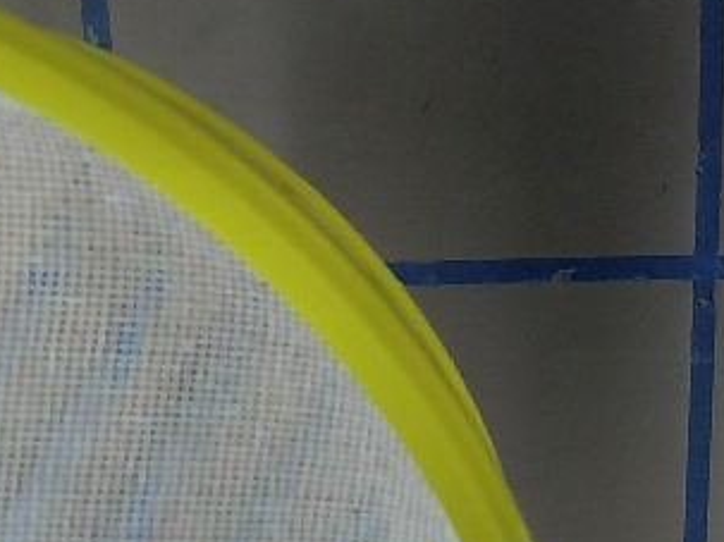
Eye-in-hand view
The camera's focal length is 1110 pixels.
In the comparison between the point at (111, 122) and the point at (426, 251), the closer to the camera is the point at (111, 122).
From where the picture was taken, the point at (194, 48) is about 44.2 centimeters away.
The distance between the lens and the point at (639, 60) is 43.8 centimeters.
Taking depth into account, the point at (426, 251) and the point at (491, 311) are 3.6 centimeters apart.
